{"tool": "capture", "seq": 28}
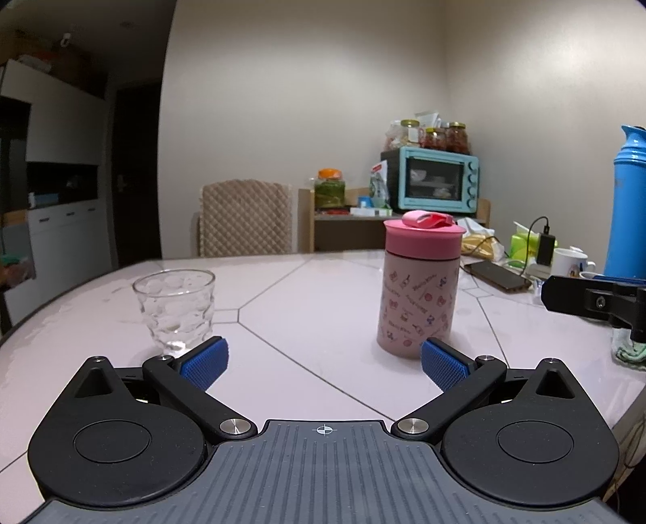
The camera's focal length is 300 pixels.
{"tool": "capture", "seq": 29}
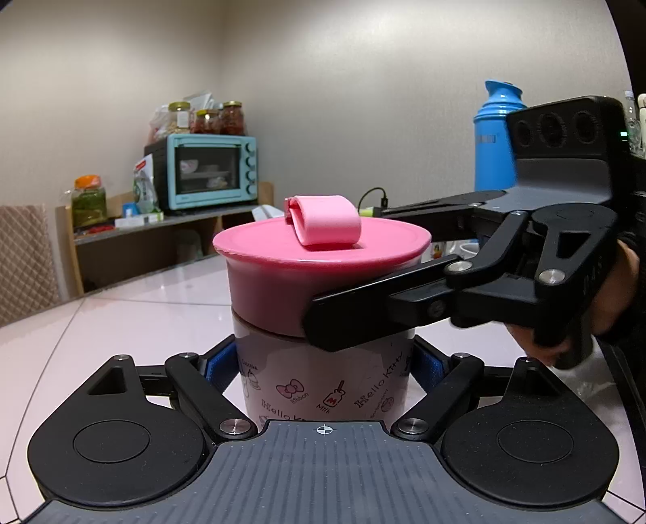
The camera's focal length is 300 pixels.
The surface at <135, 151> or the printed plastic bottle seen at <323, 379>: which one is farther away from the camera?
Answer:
The surface at <135, 151>
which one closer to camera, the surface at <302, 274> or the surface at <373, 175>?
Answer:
The surface at <302, 274>
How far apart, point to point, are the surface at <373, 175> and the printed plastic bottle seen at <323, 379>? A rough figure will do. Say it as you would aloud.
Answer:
One hundred three centimetres
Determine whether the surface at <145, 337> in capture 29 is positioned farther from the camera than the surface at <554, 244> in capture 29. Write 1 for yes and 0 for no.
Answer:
1
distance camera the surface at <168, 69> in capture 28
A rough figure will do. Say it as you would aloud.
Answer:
One hundred eighteen centimetres
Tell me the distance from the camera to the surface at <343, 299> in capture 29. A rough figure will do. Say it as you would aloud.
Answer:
Nine centimetres
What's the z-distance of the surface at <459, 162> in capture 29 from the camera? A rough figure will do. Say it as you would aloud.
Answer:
Eighty-eight centimetres
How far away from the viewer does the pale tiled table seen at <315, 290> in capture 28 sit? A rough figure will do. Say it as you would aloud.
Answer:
Fifty-two centimetres
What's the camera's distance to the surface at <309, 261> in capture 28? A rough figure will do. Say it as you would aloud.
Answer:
Seventy-one centimetres
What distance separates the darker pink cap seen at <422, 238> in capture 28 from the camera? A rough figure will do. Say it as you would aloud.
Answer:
Twenty-eight centimetres
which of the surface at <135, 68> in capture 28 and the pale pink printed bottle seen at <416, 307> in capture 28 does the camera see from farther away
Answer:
The surface at <135, 68> in capture 28
